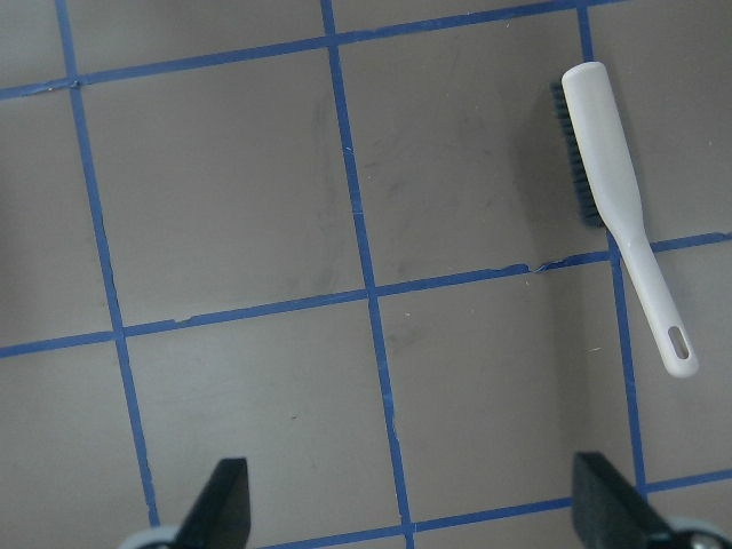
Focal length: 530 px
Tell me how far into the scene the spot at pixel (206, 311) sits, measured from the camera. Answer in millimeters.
508 mm
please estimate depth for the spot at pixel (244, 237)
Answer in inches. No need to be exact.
20 in
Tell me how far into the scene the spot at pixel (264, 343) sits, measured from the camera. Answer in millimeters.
512 mm
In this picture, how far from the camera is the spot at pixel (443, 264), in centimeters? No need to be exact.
51 cm
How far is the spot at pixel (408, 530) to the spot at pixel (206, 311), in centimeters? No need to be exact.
30 cm
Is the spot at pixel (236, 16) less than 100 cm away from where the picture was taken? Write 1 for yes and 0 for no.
1
